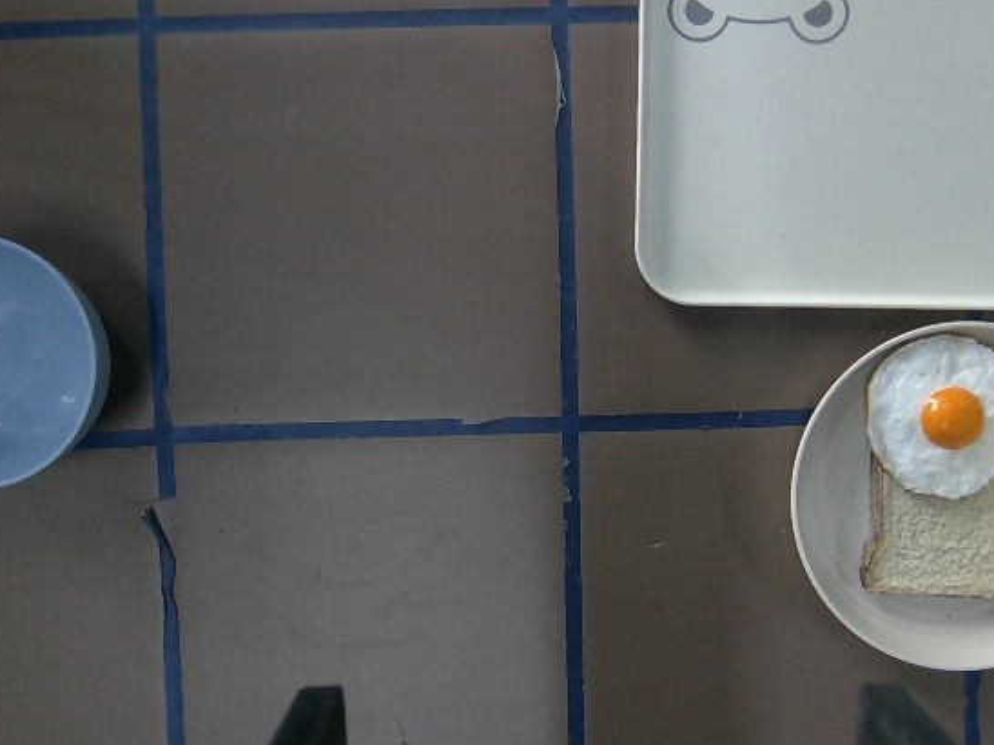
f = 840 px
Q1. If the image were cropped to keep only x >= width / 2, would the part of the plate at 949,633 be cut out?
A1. no

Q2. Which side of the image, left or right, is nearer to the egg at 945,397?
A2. right

